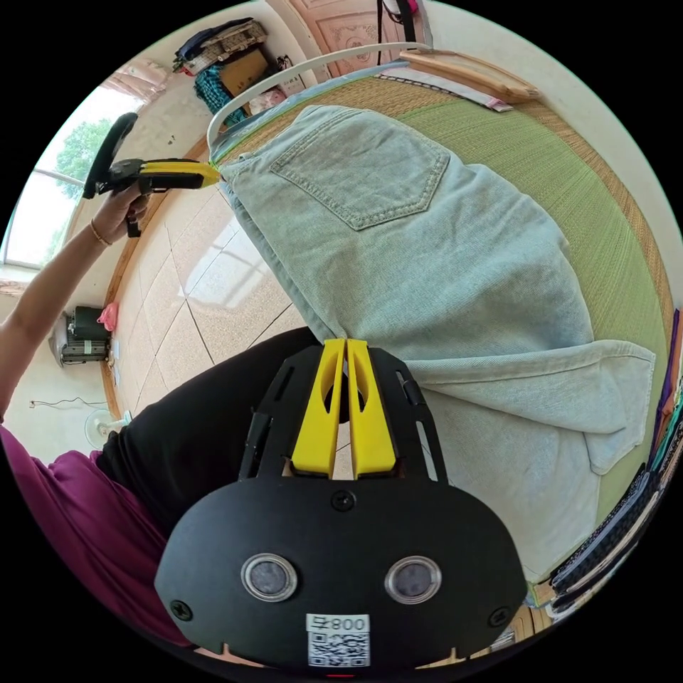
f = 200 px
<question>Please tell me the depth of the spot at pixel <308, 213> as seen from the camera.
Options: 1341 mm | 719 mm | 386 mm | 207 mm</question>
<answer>207 mm</answer>
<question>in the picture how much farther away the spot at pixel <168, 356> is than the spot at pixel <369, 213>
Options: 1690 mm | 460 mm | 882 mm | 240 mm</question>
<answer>882 mm</answer>
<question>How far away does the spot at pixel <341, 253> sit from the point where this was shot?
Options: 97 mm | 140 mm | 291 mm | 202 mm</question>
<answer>202 mm</answer>
